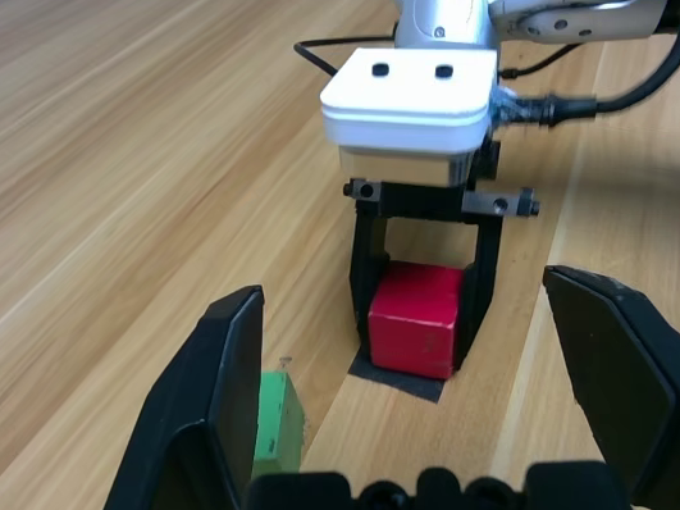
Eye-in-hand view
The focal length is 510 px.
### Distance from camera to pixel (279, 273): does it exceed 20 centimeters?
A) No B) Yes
B)

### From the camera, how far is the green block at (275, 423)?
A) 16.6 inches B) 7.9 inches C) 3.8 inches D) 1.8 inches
B)

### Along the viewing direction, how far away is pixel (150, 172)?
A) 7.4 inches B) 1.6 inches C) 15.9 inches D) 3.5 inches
C)

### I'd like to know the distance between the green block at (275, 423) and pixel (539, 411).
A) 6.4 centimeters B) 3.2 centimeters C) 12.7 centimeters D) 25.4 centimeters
C)

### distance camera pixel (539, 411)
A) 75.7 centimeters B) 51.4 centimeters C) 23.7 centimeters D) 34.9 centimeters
C)

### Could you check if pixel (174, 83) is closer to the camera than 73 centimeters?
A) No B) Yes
B)

